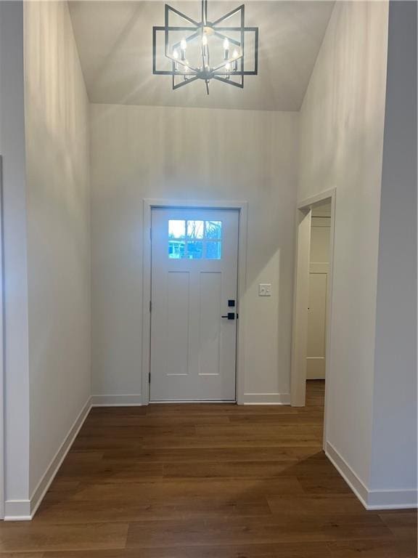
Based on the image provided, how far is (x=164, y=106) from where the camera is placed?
352cm

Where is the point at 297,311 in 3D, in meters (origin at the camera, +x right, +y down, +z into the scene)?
(0.87, 0.32, 3.68)

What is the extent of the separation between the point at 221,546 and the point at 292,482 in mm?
748

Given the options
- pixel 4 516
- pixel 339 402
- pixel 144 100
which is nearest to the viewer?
pixel 4 516

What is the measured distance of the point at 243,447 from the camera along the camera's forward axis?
294cm

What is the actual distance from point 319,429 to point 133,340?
1902mm

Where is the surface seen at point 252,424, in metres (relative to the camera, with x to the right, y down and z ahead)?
(0.39, 1.30, 3.34)

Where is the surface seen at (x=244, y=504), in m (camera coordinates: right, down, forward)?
(0.22, 1.36, 2.25)

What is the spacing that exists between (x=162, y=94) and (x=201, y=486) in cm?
321

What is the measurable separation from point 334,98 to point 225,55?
108 centimetres

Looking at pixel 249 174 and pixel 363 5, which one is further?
pixel 249 174

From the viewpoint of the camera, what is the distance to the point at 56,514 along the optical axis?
7.01ft

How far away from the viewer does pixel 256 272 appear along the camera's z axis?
3727mm

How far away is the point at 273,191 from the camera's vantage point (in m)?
3.70

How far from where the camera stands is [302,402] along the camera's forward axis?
375 cm

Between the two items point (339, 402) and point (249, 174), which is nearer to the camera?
point (339, 402)

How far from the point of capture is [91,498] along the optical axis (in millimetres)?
2283

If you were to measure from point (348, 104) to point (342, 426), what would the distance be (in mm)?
2244

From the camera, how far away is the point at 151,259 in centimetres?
368

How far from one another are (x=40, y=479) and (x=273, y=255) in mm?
2657

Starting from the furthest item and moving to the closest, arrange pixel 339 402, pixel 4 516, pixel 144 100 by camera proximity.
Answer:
1. pixel 144 100
2. pixel 339 402
3. pixel 4 516

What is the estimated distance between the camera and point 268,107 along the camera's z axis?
141 inches
